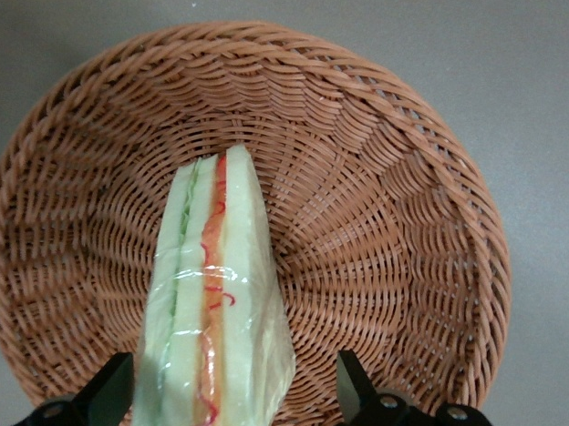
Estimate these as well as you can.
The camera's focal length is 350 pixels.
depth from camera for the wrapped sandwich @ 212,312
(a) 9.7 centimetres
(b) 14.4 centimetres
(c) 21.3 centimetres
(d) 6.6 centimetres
(b) 14.4 centimetres
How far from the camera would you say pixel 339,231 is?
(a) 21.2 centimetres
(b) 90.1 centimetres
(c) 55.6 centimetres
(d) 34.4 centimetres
(a) 21.2 centimetres
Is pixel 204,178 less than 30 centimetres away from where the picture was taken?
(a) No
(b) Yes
(b) Yes
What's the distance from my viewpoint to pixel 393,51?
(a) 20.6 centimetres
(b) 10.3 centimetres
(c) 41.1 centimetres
(a) 20.6 centimetres
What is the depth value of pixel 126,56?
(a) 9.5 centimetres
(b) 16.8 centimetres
(b) 16.8 centimetres
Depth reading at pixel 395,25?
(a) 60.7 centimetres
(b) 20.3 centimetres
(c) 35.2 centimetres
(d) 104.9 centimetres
(b) 20.3 centimetres
